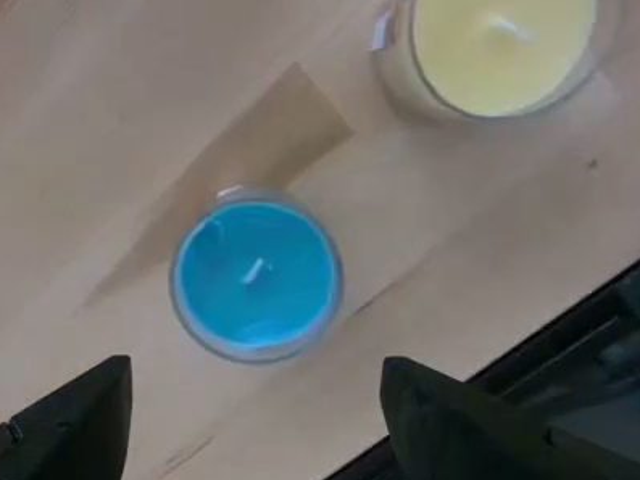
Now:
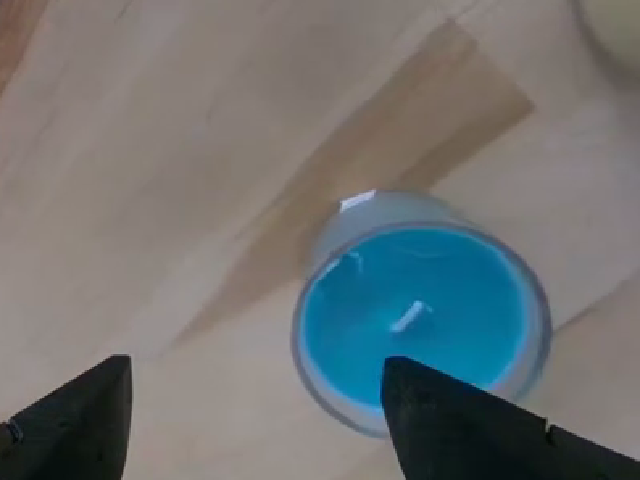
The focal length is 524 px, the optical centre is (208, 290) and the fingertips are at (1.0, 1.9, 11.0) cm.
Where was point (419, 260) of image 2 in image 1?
[261, 229]
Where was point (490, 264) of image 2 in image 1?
[308, 235]
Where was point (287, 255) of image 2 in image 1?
[174, 234]
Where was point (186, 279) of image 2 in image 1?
[91, 253]
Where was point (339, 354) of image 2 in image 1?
[208, 300]
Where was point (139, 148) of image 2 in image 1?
[62, 141]
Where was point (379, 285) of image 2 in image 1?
[234, 247]
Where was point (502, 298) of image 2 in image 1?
[315, 260]
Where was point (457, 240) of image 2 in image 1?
[286, 216]
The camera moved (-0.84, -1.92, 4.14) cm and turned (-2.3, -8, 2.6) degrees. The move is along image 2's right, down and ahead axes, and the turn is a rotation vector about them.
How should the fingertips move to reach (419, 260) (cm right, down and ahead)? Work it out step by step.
Same point in image 1: (261, 229)
Lens distortion: small
With the camera's turn undone = (261, 229) rotated by (2.3, 8, -2.6) degrees = (334, 202)
Parallax in x = 334 - 419 = -85 px
Pixels from centre = 334 - 208 = 126 px
Depth = (focal length * move right - pixels from centre * move ahead) / parallax = (524 * (-0.84) - 126 * 4.14) / (-85) = (-440.16 - 521.64) / (-85) = -961.8 / (-85) = 11.3 cm
Right of the camera = (x - centre x) * depth / focal length = (419 - 208) * 11.3 / 524 = 4.6 cm
Down from the camera = (y - centre y) * depth / focal length = (260 - 290) * 11.3 / 524 = -0.6 cm
From the fingertips = (right, down, depth) - fingertips = (4.6, -0.6, 11.3) - (1.0, 1.9, 11.0) = (3.6, -2.5, 0.3) cm
Between the fingers? no
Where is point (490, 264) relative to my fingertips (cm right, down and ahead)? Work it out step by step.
Same point in image 1: (308, 235)
Lens distortion: small
With the camera's turn undone = (308, 235) rotated by (2.3, 8, -2.6) degrees = (384, 205)
Parallax in x = 384 - 490 = -106 px
Pixels from centre = 384 - 208 = 176 px
Depth = (focal length * move right - pixels from centre * move ahead) / parallax = (524 * (-0.84) - 176 * 4.14) / (-106) = (-440.16 - 728.64) / (-106) = -1168.8 / (-106) = 11.0 cm
Right of the camera = (x - centre x) * depth / focal length = (490 - 208) * 11.0 / 524 = 5.9 cm
Down from the camera = (y - centre y) * depth / focal length = (264 - 290) * 11.0 / 524 = -0.5 cm
From the fingertips = (right, down, depth) - fingertips = (5.9, -0.5, 11.0) - (1.0, 1.9, 11.0) = (4.9, -2.4, 0.0) cm
Between the fingers? no
